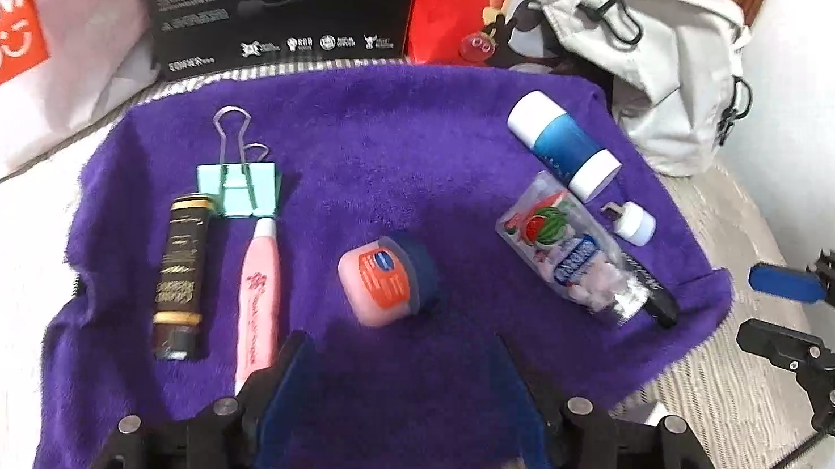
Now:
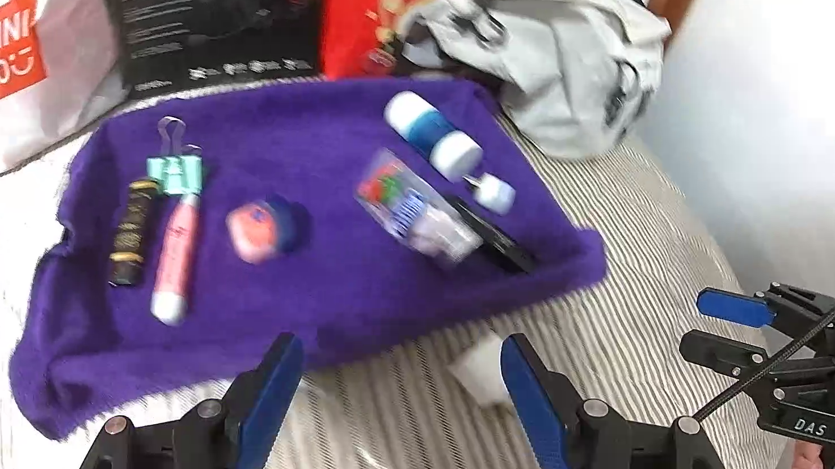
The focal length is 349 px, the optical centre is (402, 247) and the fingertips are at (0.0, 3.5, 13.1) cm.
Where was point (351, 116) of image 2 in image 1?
[463, 114]
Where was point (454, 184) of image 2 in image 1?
[594, 211]
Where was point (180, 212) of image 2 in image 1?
[254, 249]
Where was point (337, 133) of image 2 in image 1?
[448, 135]
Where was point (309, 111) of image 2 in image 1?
[410, 103]
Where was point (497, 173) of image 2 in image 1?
[633, 198]
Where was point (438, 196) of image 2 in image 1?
[605, 235]
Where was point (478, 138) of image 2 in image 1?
[615, 155]
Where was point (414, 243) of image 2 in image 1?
[574, 293]
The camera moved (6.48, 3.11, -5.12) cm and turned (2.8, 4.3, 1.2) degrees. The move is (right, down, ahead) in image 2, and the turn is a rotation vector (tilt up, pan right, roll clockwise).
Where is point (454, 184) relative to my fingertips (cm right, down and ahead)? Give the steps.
In image 1: (594, 211)
Lens distortion: too large to triangulate
Depth by eye ≈ 26.1 cm
Right of the camera = (x - centre x) * depth / focal length = (454 - 402) * 26.1 / 349 = 3.9 cm
Down from the camera = (y - centre y) * depth / focal length = (184 - 247) * 26.1 / 349 = -4.7 cm
From the fingertips = (right, down, depth) - fingertips = (3.9, -4.7, 26.1) - (0.0, 3.5, 13.1) = (3.9, -8.2, 13.0) cm
Would the fingertips close on that exact spot? no
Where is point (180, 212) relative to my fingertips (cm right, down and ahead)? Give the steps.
In image 1: (254, 249)
Lens distortion: too large to triangulate
Depth by eye ≈ 18.6 cm
Right of the camera ≈ -14.0 cm
Down from the camera ≈ -2.2 cm
From the fingertips = (right, down, depth) - fingertips = (-14.0, -2.2, 18.6) - (0.0, 3.5, 13.1) = (-14.0, -5.7, 5.5) cm
Would the fingertips close on that exact spot? no
